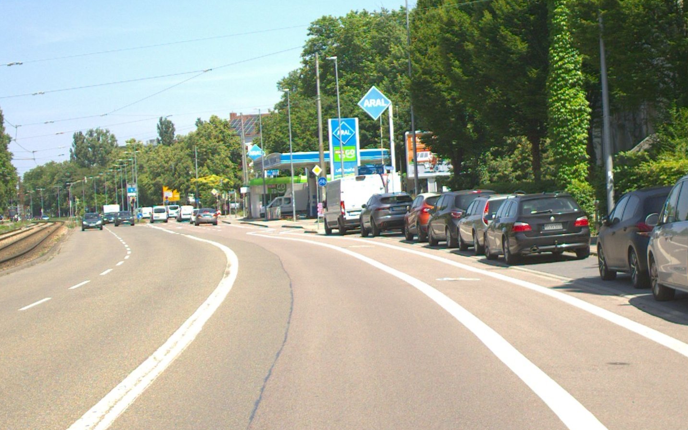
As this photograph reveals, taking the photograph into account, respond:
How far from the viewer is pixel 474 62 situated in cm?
5707

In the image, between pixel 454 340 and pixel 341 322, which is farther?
pixel 341 322

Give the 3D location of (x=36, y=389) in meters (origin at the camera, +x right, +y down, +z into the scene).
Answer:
(-2.61, 1.47, 13.98)

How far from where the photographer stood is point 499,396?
1247 cm

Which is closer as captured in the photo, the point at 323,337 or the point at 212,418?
the point at 212,418

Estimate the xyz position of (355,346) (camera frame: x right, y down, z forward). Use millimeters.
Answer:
(115, 1308, 16503)

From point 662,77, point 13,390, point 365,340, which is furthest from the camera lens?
point 662,77

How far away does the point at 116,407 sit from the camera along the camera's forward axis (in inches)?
482

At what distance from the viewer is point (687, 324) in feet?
62.4

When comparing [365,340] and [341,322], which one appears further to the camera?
[341,322]

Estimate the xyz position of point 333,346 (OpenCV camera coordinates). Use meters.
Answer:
(-0.11, 1.31, 16.56)

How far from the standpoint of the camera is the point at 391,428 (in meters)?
10.9

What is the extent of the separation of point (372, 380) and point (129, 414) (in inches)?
99.3

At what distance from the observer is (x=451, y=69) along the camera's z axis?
65714 millimetres

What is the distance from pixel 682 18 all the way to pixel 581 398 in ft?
89.5

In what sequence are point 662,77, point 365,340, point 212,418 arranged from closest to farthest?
point 212,418, point 365,340, point 662,77

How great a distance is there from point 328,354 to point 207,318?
17.1 feet

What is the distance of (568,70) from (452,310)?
93.9ft

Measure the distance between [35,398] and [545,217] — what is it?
22.5 m

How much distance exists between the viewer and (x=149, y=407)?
1206 cm

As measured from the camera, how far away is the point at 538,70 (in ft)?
165

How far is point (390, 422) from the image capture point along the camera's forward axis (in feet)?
36.6

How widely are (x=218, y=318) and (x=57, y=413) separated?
843 centimetres
